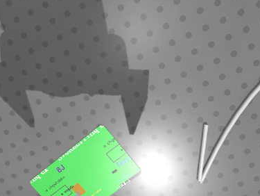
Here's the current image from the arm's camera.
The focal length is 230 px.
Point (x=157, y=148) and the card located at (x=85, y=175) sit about 2.6 inches from each other.
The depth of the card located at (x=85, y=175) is 7.7 inches.
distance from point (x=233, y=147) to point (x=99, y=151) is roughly 4.3 inches
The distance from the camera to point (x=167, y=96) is 7.5 inches.
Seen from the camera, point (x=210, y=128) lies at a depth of 7.6 inches.
